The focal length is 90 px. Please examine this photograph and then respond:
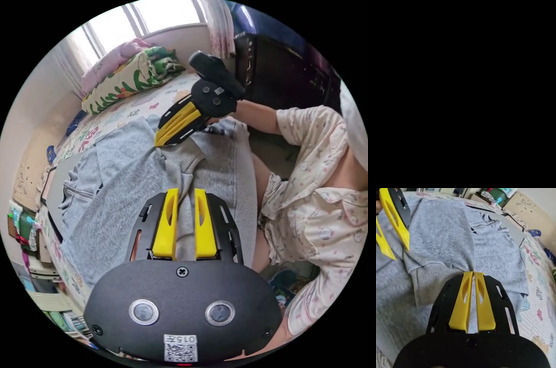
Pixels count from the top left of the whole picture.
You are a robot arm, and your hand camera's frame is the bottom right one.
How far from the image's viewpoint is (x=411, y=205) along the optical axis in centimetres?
35.4

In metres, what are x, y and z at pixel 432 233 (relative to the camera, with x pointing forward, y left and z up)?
(0.284, 0.121, 0.158)

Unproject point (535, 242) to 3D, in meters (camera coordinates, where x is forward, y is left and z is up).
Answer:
(1.478, -1.536, 0.768)

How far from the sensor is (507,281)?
318 mm

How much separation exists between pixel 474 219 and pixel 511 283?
507 mm

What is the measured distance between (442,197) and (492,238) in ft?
2.585

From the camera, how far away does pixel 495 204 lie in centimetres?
168.4

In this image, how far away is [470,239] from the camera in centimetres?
34.2

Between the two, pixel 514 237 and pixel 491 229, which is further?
pixel 514 237

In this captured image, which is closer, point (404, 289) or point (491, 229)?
point (404, 289)

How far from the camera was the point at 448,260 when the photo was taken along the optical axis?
0.252 m

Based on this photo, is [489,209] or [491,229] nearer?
[491,229]

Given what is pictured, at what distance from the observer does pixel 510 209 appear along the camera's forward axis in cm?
190.7

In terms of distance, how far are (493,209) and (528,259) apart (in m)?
1.392

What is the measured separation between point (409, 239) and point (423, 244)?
0.165 feet

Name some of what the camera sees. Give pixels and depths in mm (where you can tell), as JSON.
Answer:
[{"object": "gray hoodie", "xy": [448, 225], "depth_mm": 346}, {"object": "flat grey board", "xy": [511, 229]}, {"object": "ribbed sleeve cuff", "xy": [429, 279]}]

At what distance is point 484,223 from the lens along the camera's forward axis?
0.545 m

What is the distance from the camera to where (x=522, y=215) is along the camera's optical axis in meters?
1.809
